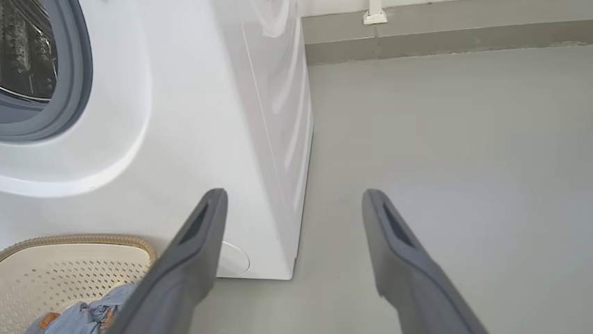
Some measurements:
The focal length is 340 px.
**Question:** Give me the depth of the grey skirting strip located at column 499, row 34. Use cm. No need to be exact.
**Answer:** 93 centimeters

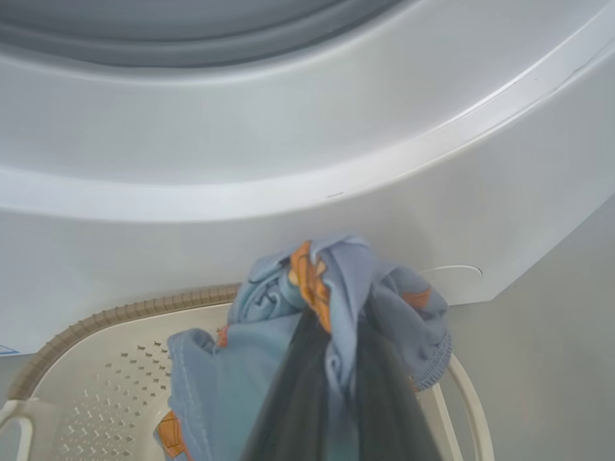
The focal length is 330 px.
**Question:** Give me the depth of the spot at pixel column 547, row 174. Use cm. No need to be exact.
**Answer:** 18 centimeters

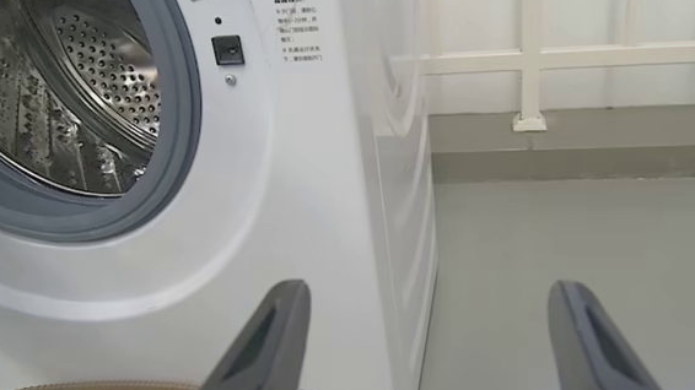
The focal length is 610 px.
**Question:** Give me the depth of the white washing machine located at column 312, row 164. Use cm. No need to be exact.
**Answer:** 47 centimeters

